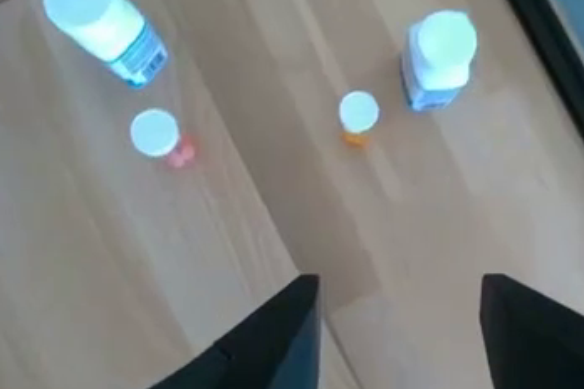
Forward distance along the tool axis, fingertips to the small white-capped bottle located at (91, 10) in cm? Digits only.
21.9
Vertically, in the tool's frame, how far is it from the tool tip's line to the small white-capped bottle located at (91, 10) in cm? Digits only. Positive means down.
-5.2
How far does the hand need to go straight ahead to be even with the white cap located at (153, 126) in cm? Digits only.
21.5
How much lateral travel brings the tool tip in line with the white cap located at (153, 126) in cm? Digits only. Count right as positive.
-11.8
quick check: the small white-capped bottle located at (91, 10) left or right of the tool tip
left
